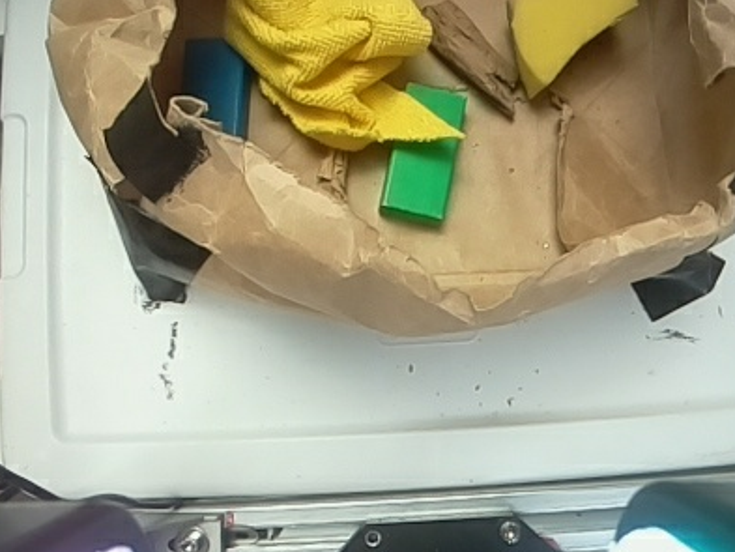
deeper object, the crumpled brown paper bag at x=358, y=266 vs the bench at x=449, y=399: the bench
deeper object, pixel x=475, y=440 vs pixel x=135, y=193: pixel x=475, y=440
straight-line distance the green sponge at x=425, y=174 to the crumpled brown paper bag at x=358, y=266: 13 centimetres
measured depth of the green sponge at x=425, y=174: 29 centimetres
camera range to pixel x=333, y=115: 29 centimetres
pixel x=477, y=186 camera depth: 30 centimetres
